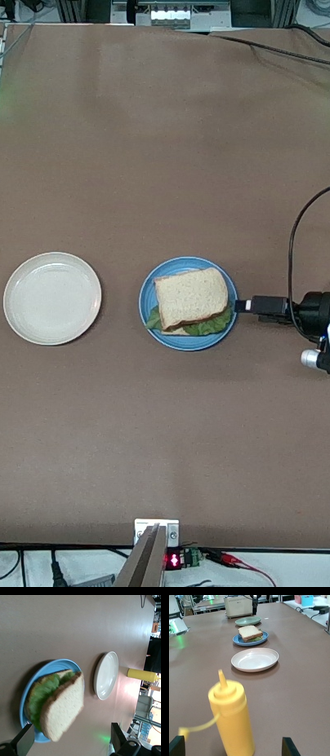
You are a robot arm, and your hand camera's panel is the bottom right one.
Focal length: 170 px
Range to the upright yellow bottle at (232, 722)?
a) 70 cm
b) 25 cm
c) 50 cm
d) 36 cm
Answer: b)
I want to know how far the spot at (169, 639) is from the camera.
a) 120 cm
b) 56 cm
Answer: a)
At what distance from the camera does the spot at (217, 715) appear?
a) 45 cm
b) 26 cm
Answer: b)
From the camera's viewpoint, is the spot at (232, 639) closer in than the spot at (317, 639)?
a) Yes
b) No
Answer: b)
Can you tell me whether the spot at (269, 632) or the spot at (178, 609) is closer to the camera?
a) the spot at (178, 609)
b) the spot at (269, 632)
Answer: b)
